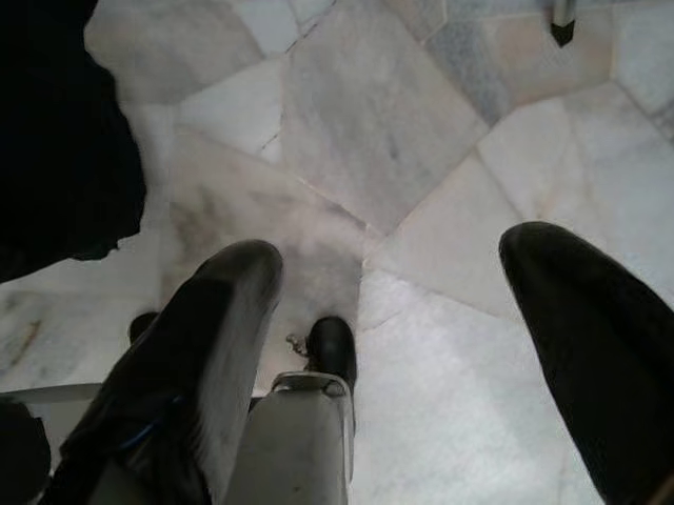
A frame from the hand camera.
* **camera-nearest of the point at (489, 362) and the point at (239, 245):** the point at (239, 245)
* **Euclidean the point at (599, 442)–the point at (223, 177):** 628 millimeters
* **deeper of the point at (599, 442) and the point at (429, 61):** the point at (429, 61)
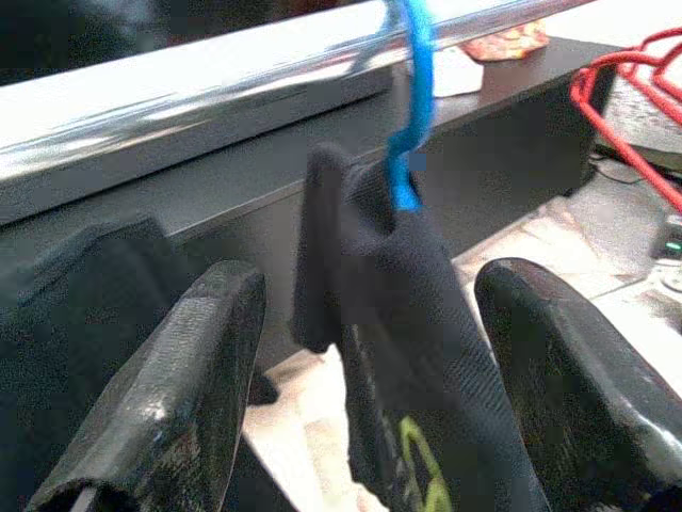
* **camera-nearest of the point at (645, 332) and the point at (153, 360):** the point at (153, 360)
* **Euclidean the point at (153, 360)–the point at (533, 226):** 1305 millimeters
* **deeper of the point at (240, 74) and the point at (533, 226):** the point at (533, 226)
